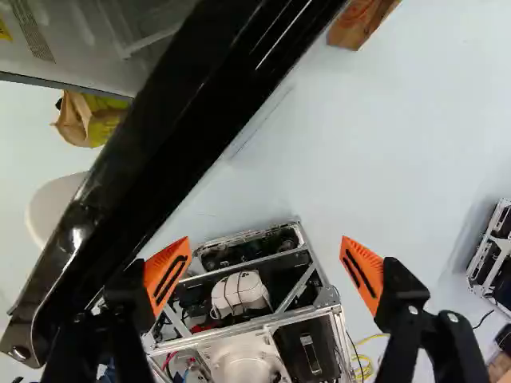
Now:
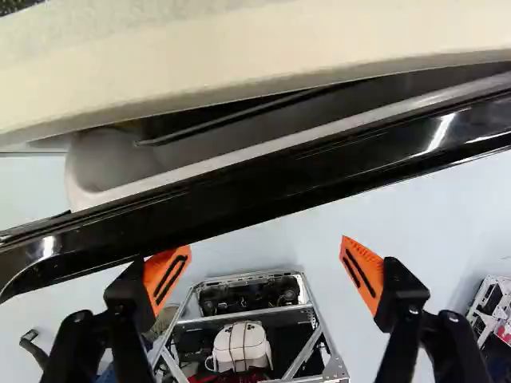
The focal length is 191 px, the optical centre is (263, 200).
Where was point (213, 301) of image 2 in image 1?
[215, 261]
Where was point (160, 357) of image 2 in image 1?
[163, 312]
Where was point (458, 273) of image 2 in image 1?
[468, 199]
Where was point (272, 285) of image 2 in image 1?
[270, 238]
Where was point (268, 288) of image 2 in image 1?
[267, 242]
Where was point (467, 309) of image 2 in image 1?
[481, 238]
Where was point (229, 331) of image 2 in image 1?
[225, 281]
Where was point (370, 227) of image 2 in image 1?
[365, 163]
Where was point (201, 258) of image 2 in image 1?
[197, 223]
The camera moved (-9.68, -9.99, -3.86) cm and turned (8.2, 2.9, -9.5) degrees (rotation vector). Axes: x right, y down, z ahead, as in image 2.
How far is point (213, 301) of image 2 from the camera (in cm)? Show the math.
In image 1: (215, 261)
Lens distortion: small
Without the rotation = (215, 261) rotated by (-8.2, -2.9, 9.5) degrees = (189, 283)
Disparity in x = 189 − 213 = -24 px
Pixels from centre = 189 − 263 = -74 px
Depth = (focal length × move right − pixels from centre × move ahead) ÷ disparity = (191 × (-9.68) − (-74) × (-3.86)) ÷ (-24) = (-1848.88 − 285.64) ÷ (-24) = -2134.52 ÷ (-24) = 88.9 cm
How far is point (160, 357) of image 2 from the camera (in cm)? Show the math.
In image 1: (163, 312)
Lens distortion: small
Without the rotation = (163, 312) rotated by (-8.2, -2.9, 9.5) degrees = (118, 335)
Disparity in x = 118 − 160 = -42 px
Pixels from centre = 118 − 263 = -145 px
Depth = (focal length × move right − pixels from centre × move ahead) ÷ disparity = (191 × (-9.68) − (-145) × (-3.86)) ÷ (-42) = (-1848.88 − 559.7) ÷ (-42) = -2408.58 ÷ (-42) = 57.3 cm
